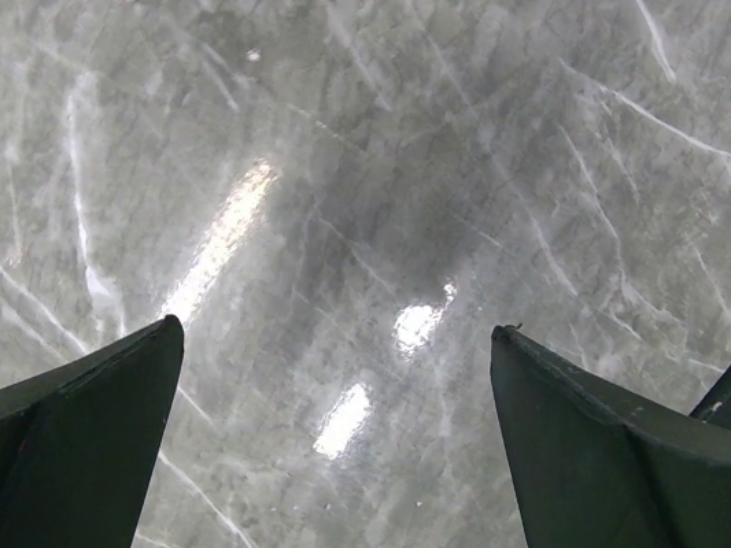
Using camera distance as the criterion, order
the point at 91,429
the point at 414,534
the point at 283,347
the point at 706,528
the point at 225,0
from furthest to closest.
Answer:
1. the point at 414,534
2. the point at 283,347
3. the point at 225,0
4. the point at 91,429
5. the point at 706,528

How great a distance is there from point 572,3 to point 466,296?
0.129 metres

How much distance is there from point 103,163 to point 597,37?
214 mm

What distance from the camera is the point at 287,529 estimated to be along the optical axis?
0.864 ft

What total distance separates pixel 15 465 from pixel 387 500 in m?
0.211

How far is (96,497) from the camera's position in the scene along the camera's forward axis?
0.101 m

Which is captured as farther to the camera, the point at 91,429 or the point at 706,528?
the point at 91,429

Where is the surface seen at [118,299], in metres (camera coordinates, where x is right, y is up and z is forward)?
(-0.111, -0.011, 0.239)

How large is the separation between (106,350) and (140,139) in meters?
0.138

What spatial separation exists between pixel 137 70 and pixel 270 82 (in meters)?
0.056

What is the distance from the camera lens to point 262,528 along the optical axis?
0.863ft

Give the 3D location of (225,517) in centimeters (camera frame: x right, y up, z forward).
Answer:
(-6.9, -12.0, 26.2)

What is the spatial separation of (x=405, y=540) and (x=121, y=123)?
23.5 centimetres

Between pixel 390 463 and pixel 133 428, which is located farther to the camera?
pixel 390 463

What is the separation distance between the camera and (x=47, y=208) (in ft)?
0.755

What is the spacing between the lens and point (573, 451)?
0.307ft

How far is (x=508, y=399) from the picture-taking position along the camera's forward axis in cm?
13.4

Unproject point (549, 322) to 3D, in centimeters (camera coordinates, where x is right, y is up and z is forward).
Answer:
(8.3, -2.2, 24.4)

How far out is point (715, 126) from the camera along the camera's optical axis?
22.8cm

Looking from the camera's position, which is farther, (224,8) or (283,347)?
(283,347)

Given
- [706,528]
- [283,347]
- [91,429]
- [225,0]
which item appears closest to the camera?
[706,528]

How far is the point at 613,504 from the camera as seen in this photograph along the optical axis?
79mm

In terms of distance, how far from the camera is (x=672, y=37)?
8.68 inches
